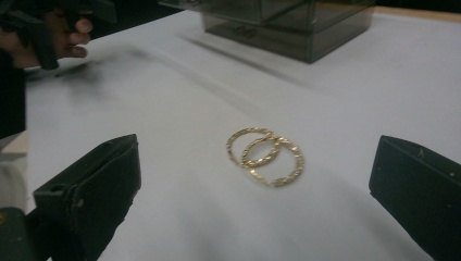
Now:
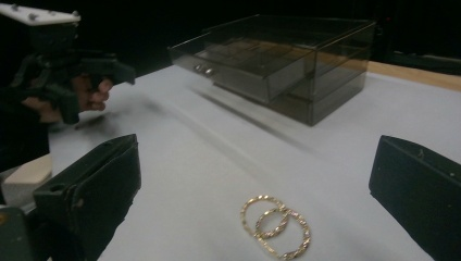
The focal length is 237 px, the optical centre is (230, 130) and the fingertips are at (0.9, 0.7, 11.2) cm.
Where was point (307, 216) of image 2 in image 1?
[301, 145]
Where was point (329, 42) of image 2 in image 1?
out of view
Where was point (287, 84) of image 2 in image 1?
[282, 4]
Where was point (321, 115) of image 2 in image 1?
[321, 53]
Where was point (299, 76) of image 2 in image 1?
[296, 1]
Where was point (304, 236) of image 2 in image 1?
[297, 163]
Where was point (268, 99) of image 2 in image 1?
[260, 21]
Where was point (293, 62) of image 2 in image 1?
out of view
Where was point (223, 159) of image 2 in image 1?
[211, 97]
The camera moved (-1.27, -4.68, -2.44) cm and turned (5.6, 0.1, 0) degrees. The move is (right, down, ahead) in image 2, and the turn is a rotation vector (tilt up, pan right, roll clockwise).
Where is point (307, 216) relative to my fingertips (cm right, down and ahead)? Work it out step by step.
Match in image 1: (301, 145)
Lens distortion: small
Without the rotation = (301, 145) rotated by (-5.6, -0.1, 0) degrees = (301, 168)
Disparity in y = 168 - 216 = -48 px
Pixels from centre = 168 - 130 = 38 px
Depth = (focal length · move down - pixels from centre · move ahead) / disparity = (237 · (-4.68) - 38 · (-2.44)) / (-48) = (-1109.16 - (-92.72)) / (-48) = -1016.44 / (-48) = 21.2 cm
Right of the camera ≈ 7.0 cm
Down from the camera ≈ 7.8 cm
From the fingertips = (right, down, depth) - fingertips = (7.0, 7.8, 21.2) - (0.9, 0.7, 11.2) = (6.1, 7.1, 10.0) cm
Between the fingers? no
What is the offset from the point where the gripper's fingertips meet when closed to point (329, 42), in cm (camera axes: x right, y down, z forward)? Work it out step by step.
Match in image 1: out of view, so can't triangulate
Estimated depth ≈ 26.8 cm
Right of the camera ≈ 11.4 cm
Down from the camera ≈ -9.9 cm
From the fingertips = (right, down, depth) - fingertips = (11.4, -9.9, 26.8) - (0.9, 0.7, 11.2) = (10.5, -10.6, 15.6) cm
Between the fingers? no
